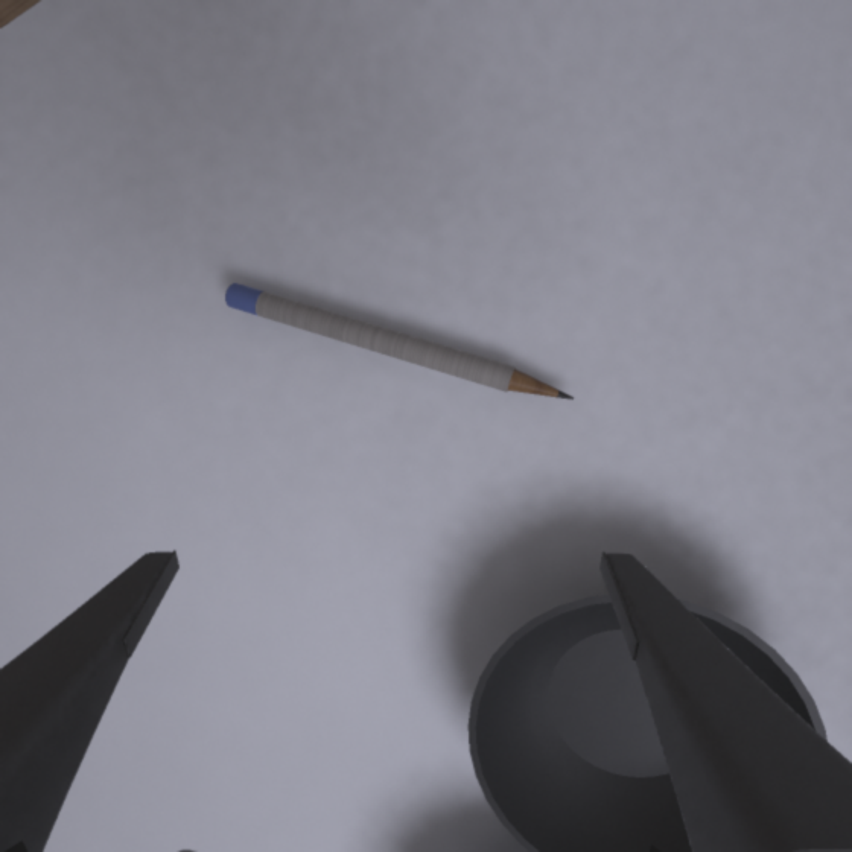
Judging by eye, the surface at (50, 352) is 29.3 cm from the camera.
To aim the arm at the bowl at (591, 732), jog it 7.7 cm to the right and 13.8 cm down.
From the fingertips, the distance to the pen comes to 11.6 cm.
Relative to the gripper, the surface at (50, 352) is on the left.
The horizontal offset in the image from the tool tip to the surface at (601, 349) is 7.5 cm to the right.
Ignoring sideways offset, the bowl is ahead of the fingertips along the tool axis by 5.7 cm.
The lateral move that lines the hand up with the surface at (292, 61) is 4.4 cm to the left.
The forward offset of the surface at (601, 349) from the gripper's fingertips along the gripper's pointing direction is 10.7 cm.
